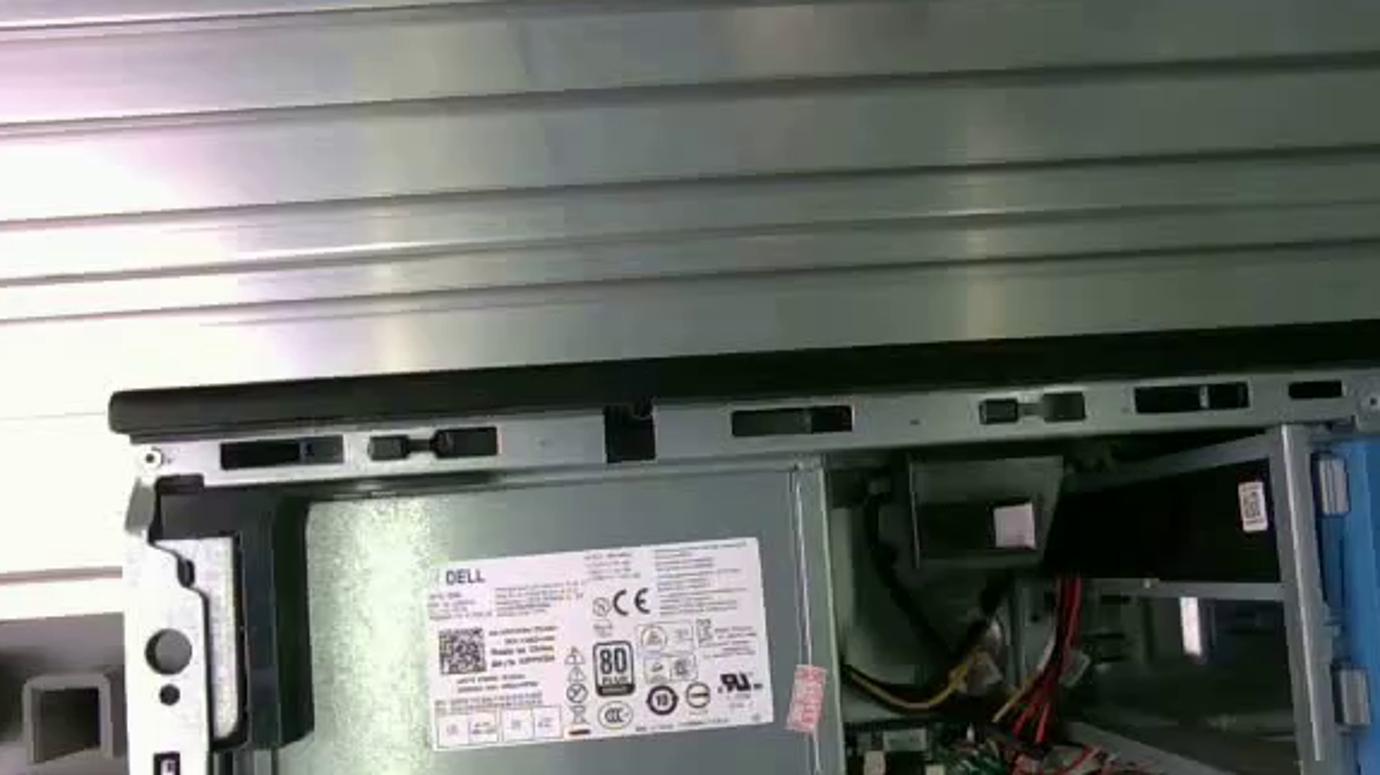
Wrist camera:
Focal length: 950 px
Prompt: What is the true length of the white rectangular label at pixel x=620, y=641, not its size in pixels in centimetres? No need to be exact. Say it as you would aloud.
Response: Eight centimetres

